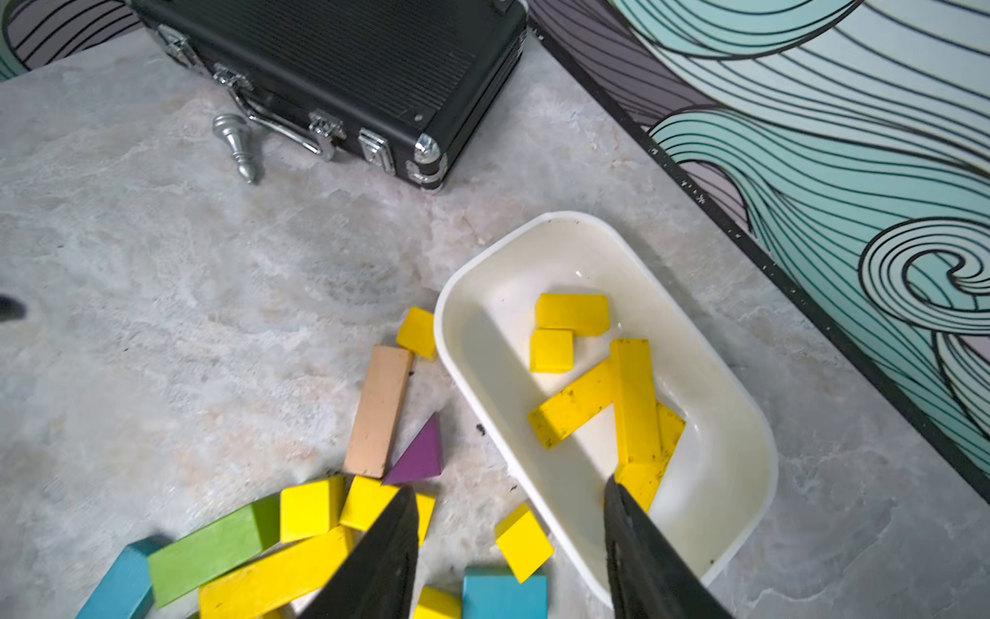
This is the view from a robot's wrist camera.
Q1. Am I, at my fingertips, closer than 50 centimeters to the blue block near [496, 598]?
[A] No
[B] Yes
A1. B

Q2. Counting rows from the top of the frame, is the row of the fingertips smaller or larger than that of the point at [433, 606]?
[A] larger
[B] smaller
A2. B

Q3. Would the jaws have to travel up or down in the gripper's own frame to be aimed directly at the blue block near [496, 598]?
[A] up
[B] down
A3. B

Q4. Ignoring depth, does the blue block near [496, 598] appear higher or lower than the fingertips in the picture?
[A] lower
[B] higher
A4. A

